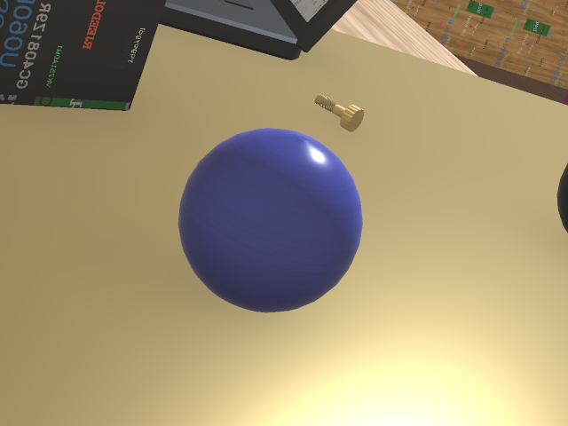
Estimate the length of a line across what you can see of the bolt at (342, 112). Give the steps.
True size ≈ 2.5 cm
Endpoints: (316, 97), (360, 123)
Apparent size = √((360 − 316)² + (123 − 97)²) = 51 px
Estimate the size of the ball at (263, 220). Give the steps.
True size ≈ 5.5 cm
Endpoints: (178, 220), (362, 220)
Apparent size = 362 − 178 = 184 px
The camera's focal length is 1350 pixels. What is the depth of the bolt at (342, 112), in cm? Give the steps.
Depth = focal length × true size ÷ apparent size = 1350 × 2.5 ÷ 51 = 66.2 cm
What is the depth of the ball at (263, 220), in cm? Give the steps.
Depth = focal length × true size ÷ apparent size = 1350 × 5.5 ÷ 184 = 40.4 cm
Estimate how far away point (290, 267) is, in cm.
39.2
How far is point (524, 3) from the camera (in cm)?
395.3
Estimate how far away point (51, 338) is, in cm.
36.2
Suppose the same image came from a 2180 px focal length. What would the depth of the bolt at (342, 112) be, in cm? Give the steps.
Depth = focal length × true size ÷ apparent size = 2180 × 2.5 ÷ 51 = 106.9 cm
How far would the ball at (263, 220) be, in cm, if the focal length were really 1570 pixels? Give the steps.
Depth = focal length × true size ÷ apparent size = 1570 × 5.5 ÷ 184 = 46.9 cm
